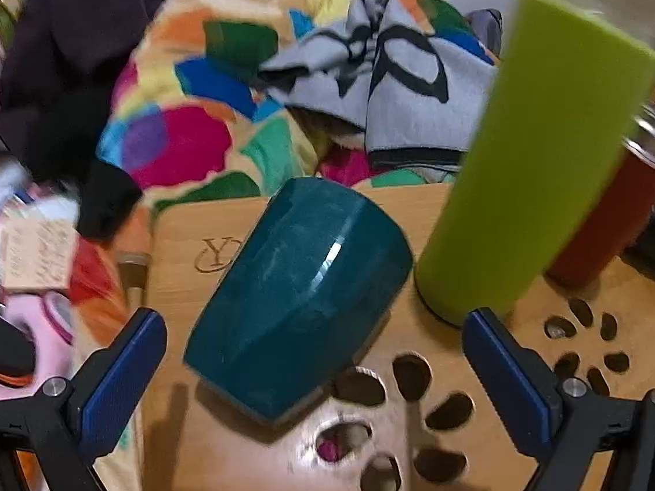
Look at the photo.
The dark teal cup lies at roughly 12 centimeters from the camera.
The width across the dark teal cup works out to 6 centimeters.
